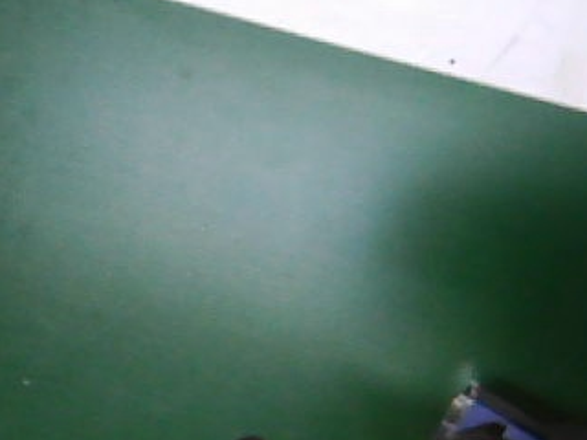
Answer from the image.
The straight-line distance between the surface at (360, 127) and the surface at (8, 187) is 72 millimetres.
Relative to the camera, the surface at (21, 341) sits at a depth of 188 millimetres.
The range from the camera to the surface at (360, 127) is 175 millimetres.
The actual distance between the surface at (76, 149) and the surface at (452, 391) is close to 88 millimetres.
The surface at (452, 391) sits 171 millimetres from the camera.
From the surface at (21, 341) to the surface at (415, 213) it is 83 millimetres.
